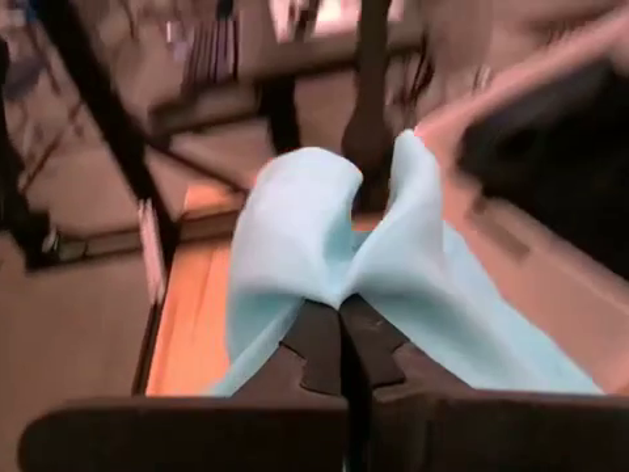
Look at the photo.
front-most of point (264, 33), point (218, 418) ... Point (218, 418)
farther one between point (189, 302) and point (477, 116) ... Point (189, 302)
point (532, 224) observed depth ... 39 cm
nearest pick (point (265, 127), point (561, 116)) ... Point (561, 116)
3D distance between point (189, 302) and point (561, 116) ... 55 cm
